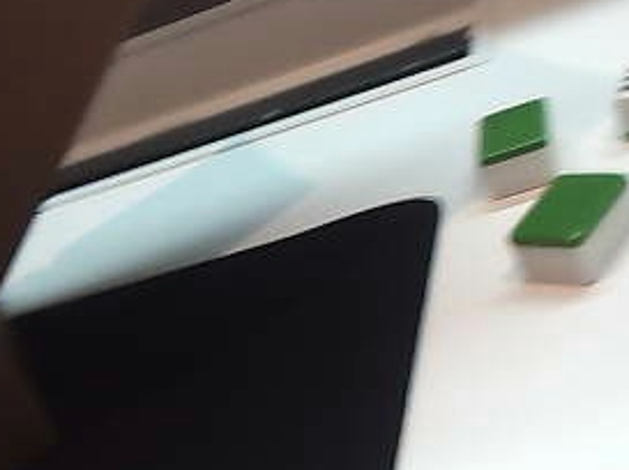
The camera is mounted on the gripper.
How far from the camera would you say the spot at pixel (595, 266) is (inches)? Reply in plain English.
Seen from the camera, the spot at pixel (595, 266) lies at a depth of 15 in.
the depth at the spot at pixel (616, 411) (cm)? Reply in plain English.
The camera sees the spot at pixel (616, 411) at a depth of 32 cm.
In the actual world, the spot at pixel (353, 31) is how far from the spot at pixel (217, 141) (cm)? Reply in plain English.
From the spot at pixel (353, 31) to the spot at pixel (217, 141) it is 13 cm.
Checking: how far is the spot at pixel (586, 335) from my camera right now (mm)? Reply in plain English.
From where the picture was taken, the spot at pixel (586, 335) is about 355 mm away.
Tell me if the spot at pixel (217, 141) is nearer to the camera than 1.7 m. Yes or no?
Yes.
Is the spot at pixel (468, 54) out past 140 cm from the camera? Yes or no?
No.
